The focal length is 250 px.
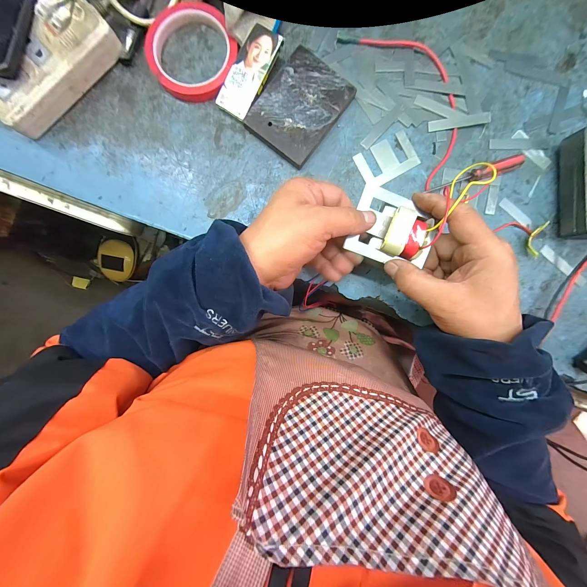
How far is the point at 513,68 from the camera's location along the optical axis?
290 millimetres

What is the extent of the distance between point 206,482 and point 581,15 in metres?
0.58

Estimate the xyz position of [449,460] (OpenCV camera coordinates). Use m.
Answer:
(0.104, 0.112, 0.170)

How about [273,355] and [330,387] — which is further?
[273,355]

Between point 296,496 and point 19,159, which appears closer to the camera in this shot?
point 296,496

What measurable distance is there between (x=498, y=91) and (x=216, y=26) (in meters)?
0.33

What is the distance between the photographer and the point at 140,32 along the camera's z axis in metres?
0.28

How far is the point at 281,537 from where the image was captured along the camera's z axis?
120 mm

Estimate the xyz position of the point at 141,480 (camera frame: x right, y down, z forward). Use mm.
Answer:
(-73, 90, 123)

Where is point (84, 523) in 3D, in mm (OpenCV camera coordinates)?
(-91, 100, 111)

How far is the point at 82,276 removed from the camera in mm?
1121

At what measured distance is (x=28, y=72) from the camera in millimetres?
256

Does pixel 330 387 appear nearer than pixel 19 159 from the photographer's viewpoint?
Yes

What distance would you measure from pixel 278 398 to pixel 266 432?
0.03m

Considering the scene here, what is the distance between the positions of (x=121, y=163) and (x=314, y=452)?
0.35 metres

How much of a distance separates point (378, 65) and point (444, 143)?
0.12 meters

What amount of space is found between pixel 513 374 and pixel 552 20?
1.311 ft

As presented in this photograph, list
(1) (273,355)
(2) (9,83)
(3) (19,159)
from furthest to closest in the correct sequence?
1. (3) (19,159)
2. (2) (9,83)
3. (1) (273,355)

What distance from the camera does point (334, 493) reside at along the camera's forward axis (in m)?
0.14

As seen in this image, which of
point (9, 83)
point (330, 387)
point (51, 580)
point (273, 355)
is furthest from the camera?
point (9, 83)

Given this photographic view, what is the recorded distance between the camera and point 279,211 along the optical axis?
20.7 cm

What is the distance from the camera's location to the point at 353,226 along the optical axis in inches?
8.71

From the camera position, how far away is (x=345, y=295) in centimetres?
29.8
